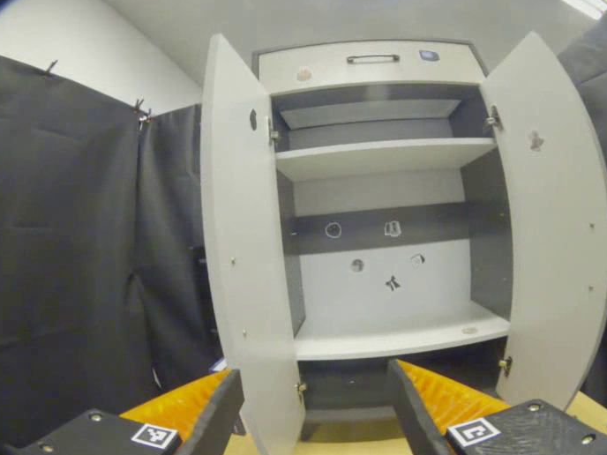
Query: Length of the straight line joining the shoe cabinet at pixel x=384, y=158 and the top drawer at pixel x=370, y=59?
Result: 0.116 m
Query: Say whether pixel x=415, y=387 sits closer to the lens than pixel x=204, y=205 does. Return a boolean.
Result: true
Query: How far off is the top drawer at pixel x=370, y=59 from whoever took this picture?
Result: 0.221 m
Query: Find the depth of the shoe cabinet at pixel x=384, y=158.
Result: 0.269 m
Query: How far is pixel x=283, y=80 from pixel x=173, y=69?
Result: 0.951 m
Query: Looking at this photo, what's the depth of pixel x=294, y=355?
Result: 0.245 m
